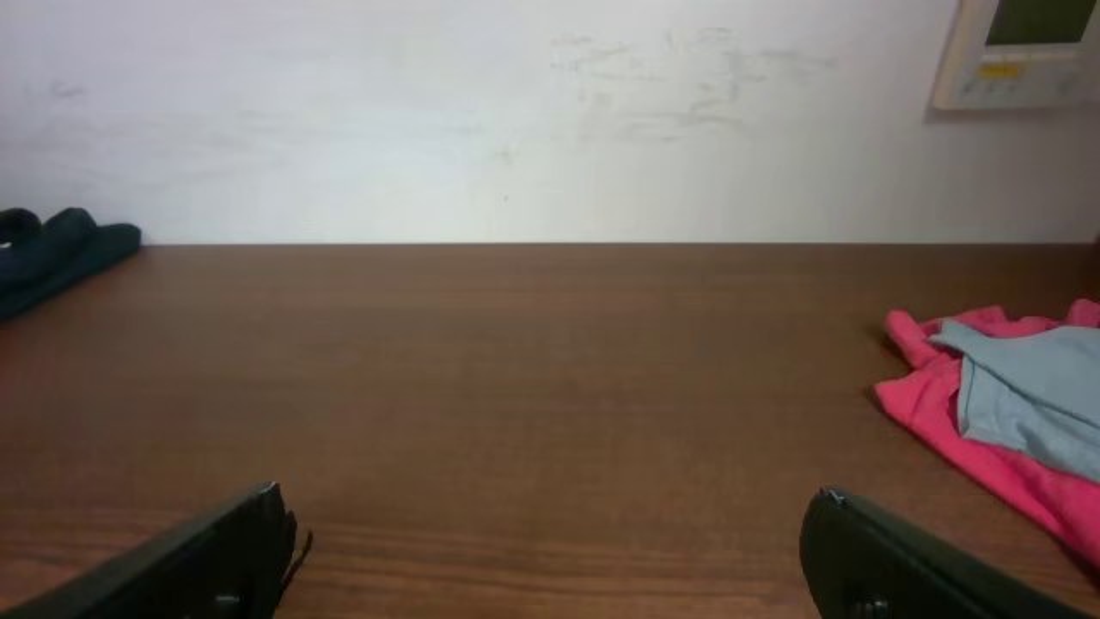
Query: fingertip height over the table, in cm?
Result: 17.2
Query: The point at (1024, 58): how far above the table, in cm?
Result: 18.3
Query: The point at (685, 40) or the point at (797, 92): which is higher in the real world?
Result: point at (685, 40)
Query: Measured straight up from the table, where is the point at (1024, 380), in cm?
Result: 1.9
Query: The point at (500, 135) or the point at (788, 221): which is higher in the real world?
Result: point at (500, 135)
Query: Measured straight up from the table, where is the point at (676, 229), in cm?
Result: 1.5
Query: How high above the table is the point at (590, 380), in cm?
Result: 0.0
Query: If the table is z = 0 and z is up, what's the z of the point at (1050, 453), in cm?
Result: 1.9
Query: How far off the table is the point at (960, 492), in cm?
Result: 0.0
